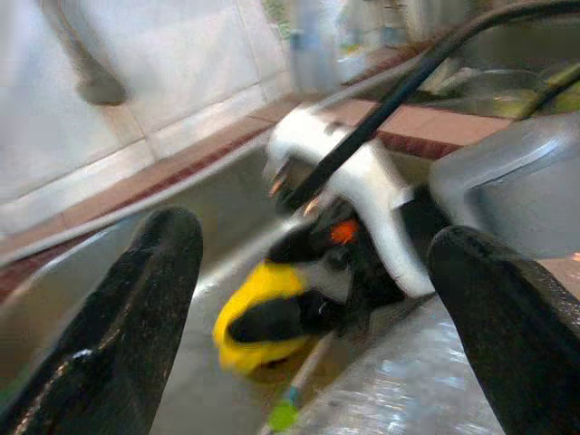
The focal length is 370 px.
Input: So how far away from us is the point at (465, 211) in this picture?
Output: 14.7 cm
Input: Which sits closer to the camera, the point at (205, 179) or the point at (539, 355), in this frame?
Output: the point at (539, 355)
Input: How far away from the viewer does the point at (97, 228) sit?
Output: 39.1 cm
